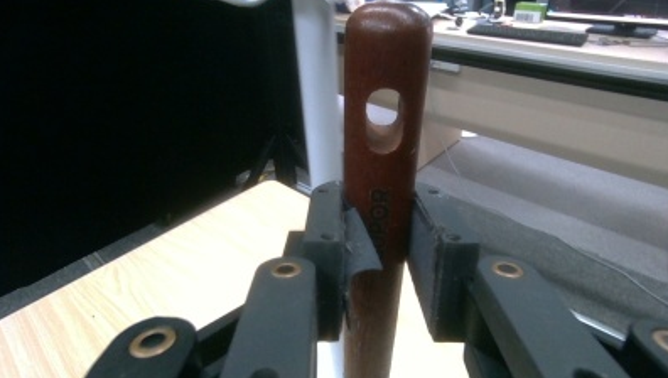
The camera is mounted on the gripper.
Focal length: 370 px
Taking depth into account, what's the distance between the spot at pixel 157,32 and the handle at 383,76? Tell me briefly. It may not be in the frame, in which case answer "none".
130.4 cm or so.

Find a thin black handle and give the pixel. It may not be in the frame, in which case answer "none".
none

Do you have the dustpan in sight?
nope

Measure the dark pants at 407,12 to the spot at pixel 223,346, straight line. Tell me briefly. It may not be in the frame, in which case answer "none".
none

